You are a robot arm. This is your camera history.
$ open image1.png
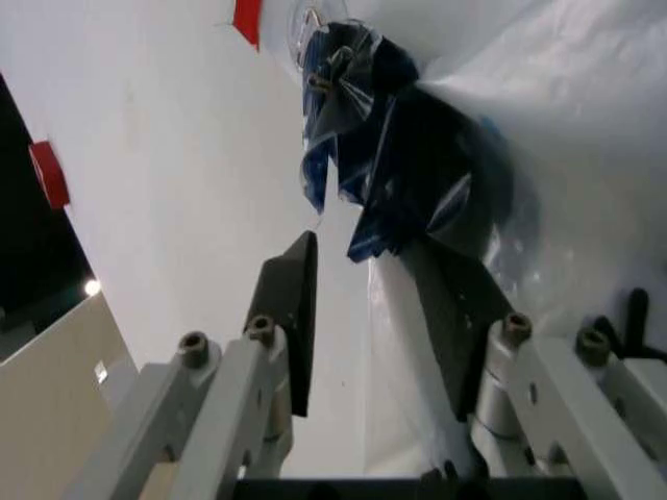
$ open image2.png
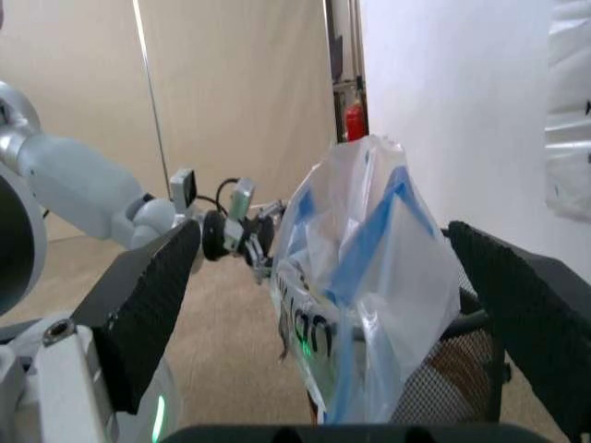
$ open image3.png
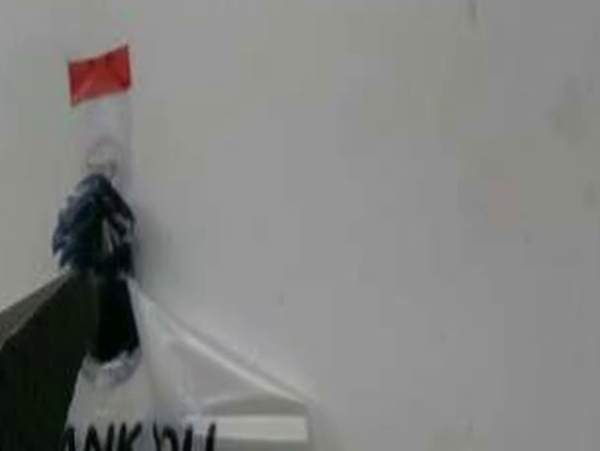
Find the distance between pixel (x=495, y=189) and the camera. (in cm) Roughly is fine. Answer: Close to 41 cm.
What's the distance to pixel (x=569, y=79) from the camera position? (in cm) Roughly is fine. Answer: Maybe 40 cm.
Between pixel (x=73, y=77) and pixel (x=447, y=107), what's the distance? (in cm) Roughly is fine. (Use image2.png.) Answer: About 239 cm, straight-line.
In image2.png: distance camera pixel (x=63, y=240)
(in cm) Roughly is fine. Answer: 242 cm.
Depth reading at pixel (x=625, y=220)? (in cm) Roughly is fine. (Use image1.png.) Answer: It's roughly 9 cm from the lens.
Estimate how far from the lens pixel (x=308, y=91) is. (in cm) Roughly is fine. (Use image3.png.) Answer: Approximately 44 cm.
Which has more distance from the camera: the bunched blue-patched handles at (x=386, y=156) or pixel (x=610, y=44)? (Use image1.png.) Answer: The bunched blue-patched handles at (x=386, y=156) is further away.
